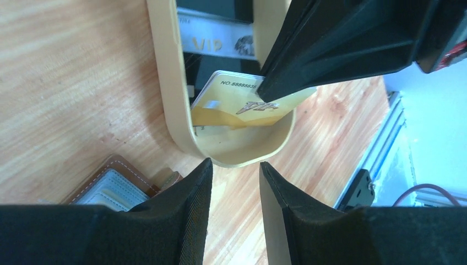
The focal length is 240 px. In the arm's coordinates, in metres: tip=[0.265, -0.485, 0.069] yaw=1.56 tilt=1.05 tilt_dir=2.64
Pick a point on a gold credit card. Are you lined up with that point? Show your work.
Gold credit card: pixel (227, 105)
Where the gripper would land if lowered straight down: (225, 162)
Offset right in the image: about -0.002 m
Offset up in the image: about 0.038 m
Image right, in the arm's axes = (cos(yaw), sin(yaw)) = (cos(1.56), sin(1.56)) = (0.011, 1.000)
Image up, in the arm's axes = (-sin(yaw), cos(yaw)) = (-1.000, 0.011)
Move = offset right * image right + offset up * image up = -0.002 * (0.011, 1.000) + 0.038 * (-1.000, 0.011) = (-0.038, -0.002) m
Goal = tip + move = (0.265, -0.485) + (-0.038, -0.002) = (0.227, -0.487) m
Length of the move = sqrt((-0.038)^2 + (-0.002)^2) = 0.038 m
Lined up (within 0.02 m)? 0.038 >= 0.02, so no
